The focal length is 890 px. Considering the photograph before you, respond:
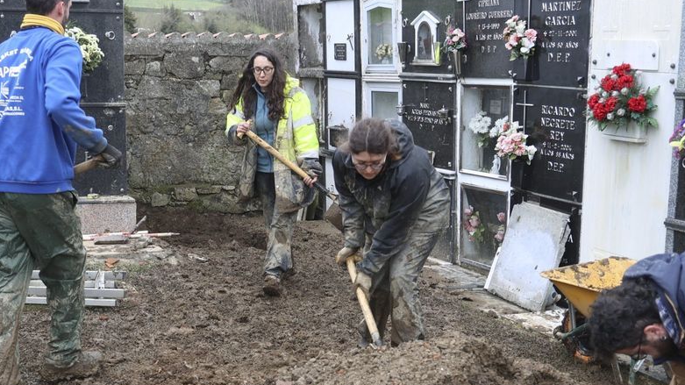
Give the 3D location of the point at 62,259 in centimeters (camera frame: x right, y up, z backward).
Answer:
(-139, -33, -452)

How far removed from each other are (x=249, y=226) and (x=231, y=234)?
0.58 meters

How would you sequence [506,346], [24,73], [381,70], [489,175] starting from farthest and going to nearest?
[381,70] > [489,175] > [506,346] > [24,73]

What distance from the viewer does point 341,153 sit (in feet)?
14.6

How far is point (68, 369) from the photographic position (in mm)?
4676

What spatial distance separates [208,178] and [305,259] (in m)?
2.97

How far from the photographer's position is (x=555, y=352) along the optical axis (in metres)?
5.44

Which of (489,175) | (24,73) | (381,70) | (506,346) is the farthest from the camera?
(381,70)

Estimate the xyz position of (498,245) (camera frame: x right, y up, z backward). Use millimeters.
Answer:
(1318, -444, -7458)

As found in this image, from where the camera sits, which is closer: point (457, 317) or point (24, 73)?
point (24, 73)

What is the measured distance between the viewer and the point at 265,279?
661 cm

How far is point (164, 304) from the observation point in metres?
6.14

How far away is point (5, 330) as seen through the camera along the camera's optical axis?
167 inches

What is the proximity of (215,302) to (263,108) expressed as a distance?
4.76 ft

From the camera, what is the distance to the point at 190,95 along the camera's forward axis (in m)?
10.1

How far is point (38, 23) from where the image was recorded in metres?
4.43

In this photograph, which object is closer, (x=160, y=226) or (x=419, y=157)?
(x=419, y=157)

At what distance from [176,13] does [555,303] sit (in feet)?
57.1

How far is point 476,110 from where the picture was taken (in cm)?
765

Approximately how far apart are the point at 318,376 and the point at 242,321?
5.97 feet

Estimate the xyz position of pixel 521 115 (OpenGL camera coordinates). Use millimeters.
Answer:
(1410, 609, -6954)

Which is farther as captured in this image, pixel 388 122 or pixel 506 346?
pixel 506 346

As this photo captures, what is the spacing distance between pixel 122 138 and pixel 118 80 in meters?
0.53
